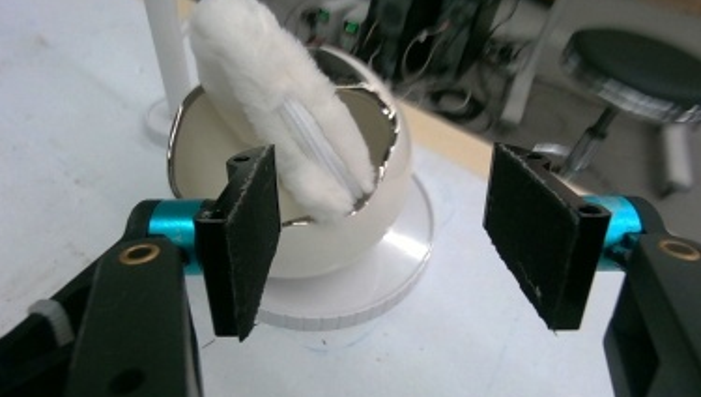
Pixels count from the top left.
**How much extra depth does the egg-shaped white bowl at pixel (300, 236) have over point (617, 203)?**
97 mm

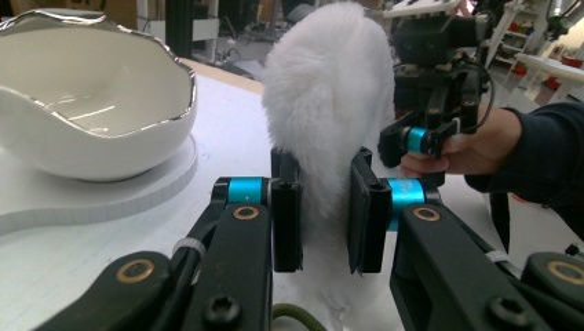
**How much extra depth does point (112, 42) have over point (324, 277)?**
123 mm

